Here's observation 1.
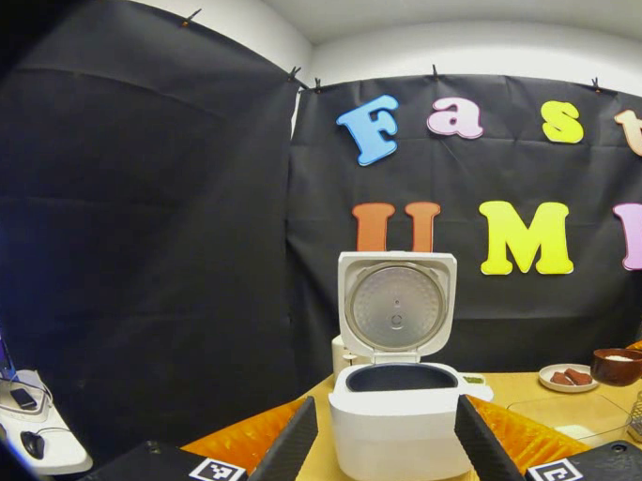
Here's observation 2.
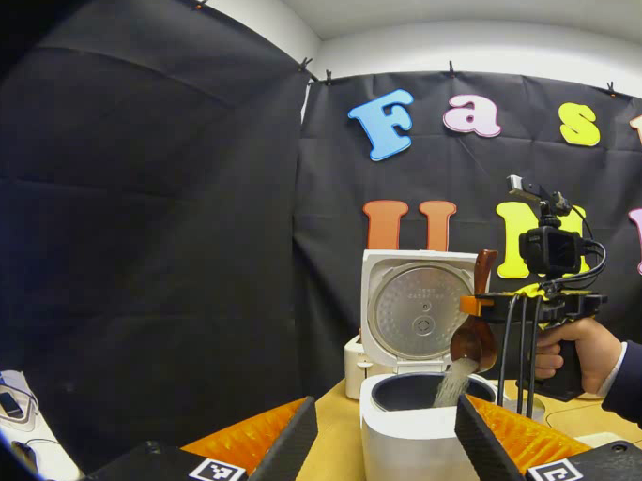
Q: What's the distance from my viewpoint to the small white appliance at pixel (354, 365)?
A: 621 mm
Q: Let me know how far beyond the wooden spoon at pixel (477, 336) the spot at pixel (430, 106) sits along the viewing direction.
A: 761 mm
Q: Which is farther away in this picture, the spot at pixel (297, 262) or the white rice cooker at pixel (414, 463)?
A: The spot at pixel (297, 262)
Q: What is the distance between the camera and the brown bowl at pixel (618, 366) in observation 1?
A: 183 mm
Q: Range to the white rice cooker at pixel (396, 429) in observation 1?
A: 267 mm
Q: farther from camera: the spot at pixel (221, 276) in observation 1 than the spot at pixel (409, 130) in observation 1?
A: Nope
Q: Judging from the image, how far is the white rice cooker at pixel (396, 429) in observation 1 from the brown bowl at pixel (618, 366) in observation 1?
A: 286 mm
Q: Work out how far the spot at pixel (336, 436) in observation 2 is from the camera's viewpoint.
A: 451 mm
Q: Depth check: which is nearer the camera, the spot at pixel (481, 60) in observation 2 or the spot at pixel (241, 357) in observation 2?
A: The spot at pixel (241, 357) in observation 2
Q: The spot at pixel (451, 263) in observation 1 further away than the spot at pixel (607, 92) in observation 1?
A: Nope
